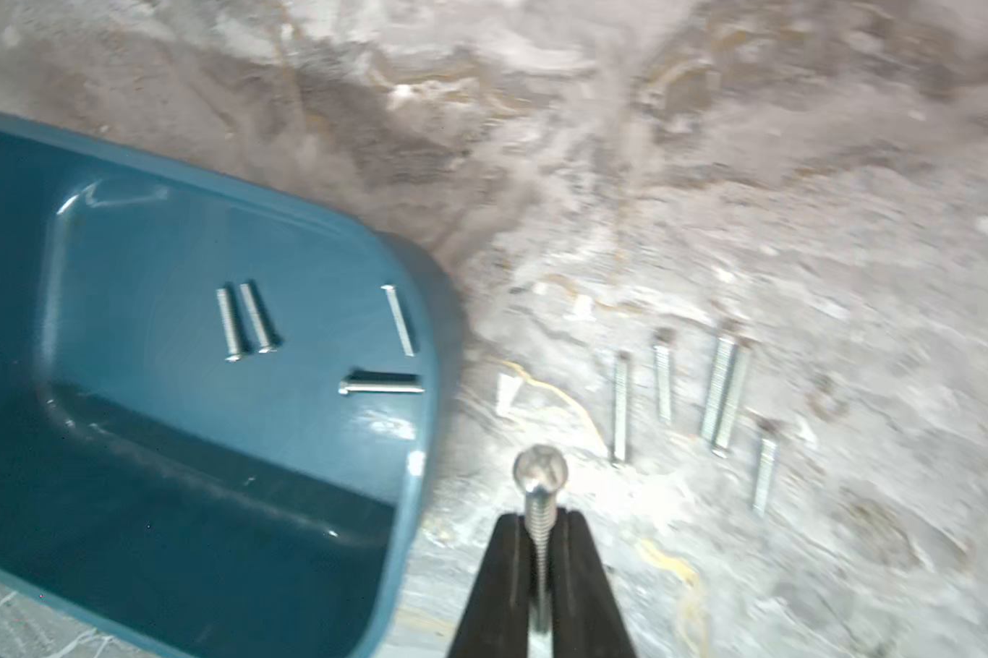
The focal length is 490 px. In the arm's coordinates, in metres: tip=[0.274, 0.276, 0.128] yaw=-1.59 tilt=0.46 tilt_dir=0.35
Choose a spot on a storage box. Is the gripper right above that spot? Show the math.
Storage box: at (141, 469)
Spot straight below the gripper: (600, 377)
Offset right in the image ≈ -0.229 m
Offset up in the image ≈ -0.053 m
Image right, in the arm's axes = (cos(yaw), sin(yaw)) = (cos(-1.59), sin(-1.59)) = (-0.019, -1.000)
Image up, in the arm's axes = (-sin(yaw), cos(yaw)) = (1.000, -0.019)
Move = offset right × image right + offset up × image up = -0.229 × (-0.019, -1.000) + (-0.053) × (1.000, -0.019) = (-0.049, 0.230) m
Goal = tip + move = (0.274, 0.276) + (-0.049, 0.230) = (0.225, 0.506) m
Distance to move = √((-0.049)² + 0.230²) = 0.235 m
Lined up (within 0.02 m)? 0.235 ≥ 0.02, so no
